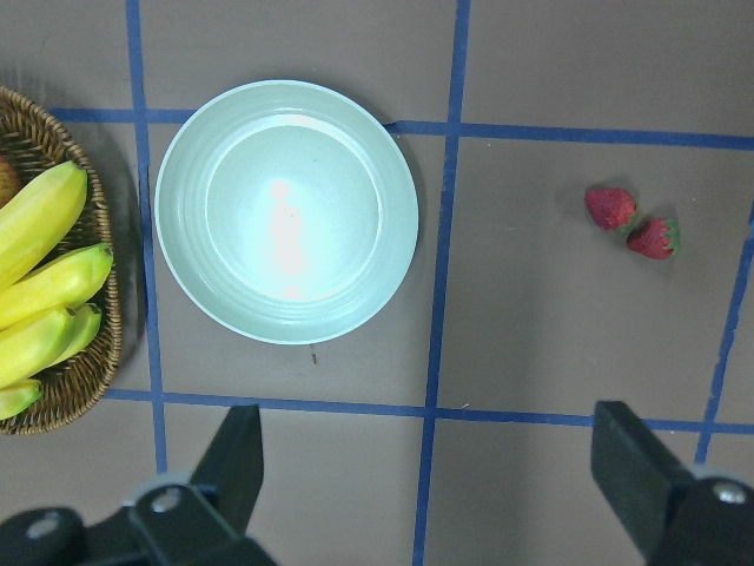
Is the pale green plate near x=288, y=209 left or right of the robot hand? Left
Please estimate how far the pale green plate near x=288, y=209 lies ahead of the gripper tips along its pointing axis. Roughly 280 mm
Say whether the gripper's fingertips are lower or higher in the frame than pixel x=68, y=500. Higher
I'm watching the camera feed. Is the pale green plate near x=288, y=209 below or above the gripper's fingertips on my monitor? Above
